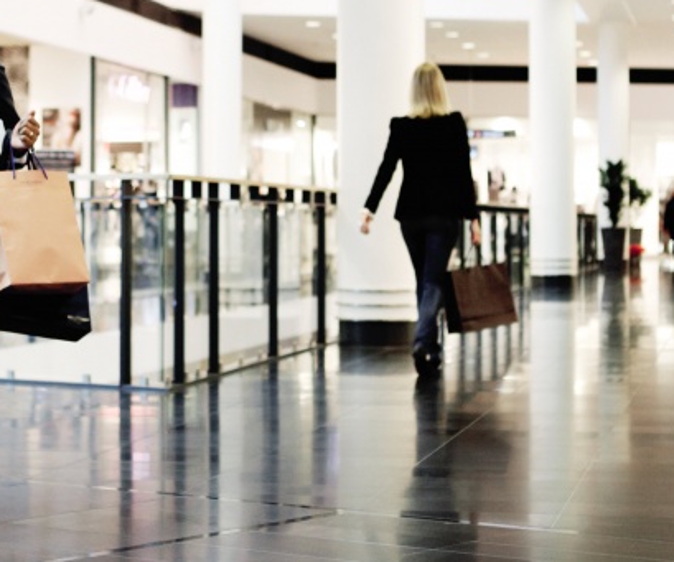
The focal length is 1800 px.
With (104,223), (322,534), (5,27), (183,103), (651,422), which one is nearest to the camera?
(322,534)

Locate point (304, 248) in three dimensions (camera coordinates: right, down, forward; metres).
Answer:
(-0.21, -0.21, 11.28)

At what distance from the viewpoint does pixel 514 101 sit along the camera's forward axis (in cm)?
4253

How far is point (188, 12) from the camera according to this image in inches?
1191

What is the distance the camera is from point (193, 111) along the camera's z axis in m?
30.6

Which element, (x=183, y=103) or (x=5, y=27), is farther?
(x=183, y=103)

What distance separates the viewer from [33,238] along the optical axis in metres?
4.68

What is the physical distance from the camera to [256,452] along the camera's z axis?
6.30 m

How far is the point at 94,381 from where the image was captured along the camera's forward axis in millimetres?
8805

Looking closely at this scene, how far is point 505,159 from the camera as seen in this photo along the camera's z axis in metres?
43.4

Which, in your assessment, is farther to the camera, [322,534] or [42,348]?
[42,348]

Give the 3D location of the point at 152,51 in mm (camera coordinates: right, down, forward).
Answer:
(-2961, -3673, 28609)

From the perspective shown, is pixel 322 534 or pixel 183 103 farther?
pixel 183 103

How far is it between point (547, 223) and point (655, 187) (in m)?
21.4

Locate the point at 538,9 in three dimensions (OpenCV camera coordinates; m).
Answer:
(2.64, -3.57, 23.56)

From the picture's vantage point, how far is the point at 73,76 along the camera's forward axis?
25902 mm

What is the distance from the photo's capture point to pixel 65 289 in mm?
4780

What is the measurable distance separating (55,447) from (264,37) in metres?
28.5

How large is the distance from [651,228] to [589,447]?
135 feet

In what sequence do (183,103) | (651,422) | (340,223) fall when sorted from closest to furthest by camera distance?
(651,422)
(340,223)
(183,103)

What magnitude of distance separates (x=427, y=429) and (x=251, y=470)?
130cm

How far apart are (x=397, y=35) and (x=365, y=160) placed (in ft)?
2.68

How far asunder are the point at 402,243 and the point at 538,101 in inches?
529
